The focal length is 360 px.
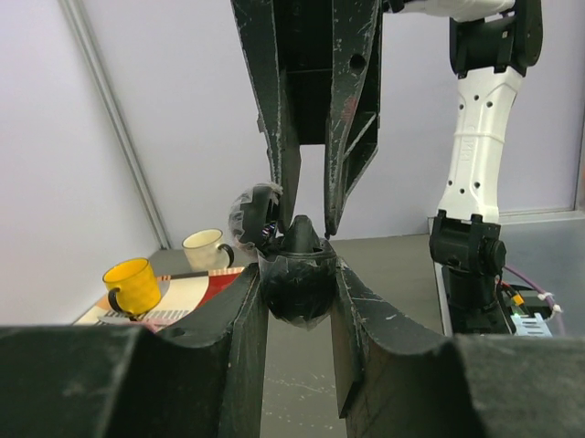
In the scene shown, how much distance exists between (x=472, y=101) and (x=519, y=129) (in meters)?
0.34

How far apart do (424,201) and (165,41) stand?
0.69 meters

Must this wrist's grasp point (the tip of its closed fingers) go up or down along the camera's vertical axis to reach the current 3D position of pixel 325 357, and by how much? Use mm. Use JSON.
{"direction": "down", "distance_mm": 176}

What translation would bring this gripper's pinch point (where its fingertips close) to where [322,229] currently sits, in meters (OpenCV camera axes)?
(0.060, 0.005, 0.730)

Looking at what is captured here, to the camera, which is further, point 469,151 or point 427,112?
point 427,112

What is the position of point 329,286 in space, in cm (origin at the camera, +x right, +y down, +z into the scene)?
(1.0, 2.1, 11.1)

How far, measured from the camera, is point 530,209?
0.76 metres

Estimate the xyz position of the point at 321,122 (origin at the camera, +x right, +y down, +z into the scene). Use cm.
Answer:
(1.5, -5.9, 21.8)

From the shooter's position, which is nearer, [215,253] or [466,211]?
[466,211]

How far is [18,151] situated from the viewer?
0.68m

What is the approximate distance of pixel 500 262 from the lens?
0.45 m

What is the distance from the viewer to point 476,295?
0.49 meters

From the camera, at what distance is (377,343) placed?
61 mm

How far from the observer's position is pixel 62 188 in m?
0.76

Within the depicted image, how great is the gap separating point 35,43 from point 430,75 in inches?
31.78

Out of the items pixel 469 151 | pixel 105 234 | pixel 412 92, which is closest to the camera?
pixel 469 151

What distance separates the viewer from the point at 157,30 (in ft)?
2.60

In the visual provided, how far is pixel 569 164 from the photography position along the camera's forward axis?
0.70 m

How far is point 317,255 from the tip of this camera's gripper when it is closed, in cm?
4.0

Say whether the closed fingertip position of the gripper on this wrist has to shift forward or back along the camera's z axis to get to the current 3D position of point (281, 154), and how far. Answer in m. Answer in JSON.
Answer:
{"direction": "forward", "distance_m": 0.024}

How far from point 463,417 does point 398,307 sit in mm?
572

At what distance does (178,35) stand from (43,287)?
604mm

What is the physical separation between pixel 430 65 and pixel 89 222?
0.81 m

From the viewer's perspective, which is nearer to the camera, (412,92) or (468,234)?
(468,234)

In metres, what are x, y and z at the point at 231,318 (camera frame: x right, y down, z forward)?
(-0.016, 0.024, 0.085)

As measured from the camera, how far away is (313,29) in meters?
0.18

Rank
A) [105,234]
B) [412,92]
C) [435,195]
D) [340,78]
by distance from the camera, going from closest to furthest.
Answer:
1. [340,78]
2. [412,92]
3. [435,195]
4. [105,234]
